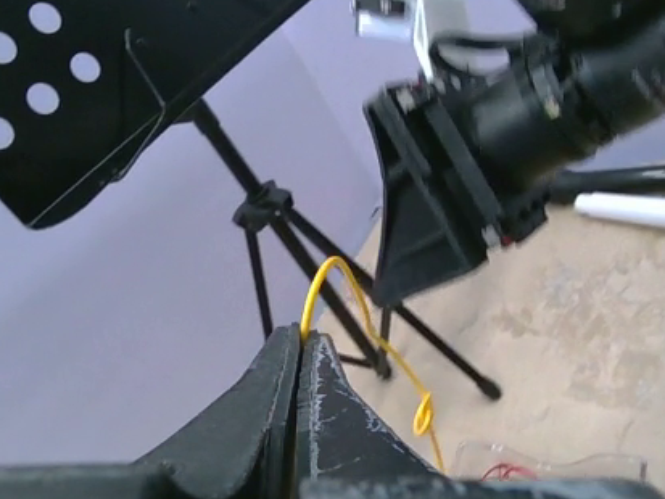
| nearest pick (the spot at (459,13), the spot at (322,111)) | the spot at (459,13) |
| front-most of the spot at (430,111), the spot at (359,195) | the spot at (430,111) |
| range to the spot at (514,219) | 0.301 m |
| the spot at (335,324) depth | 0.929 m |
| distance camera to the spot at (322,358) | 0.122 m |
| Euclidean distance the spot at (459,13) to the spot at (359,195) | 0.797 m |
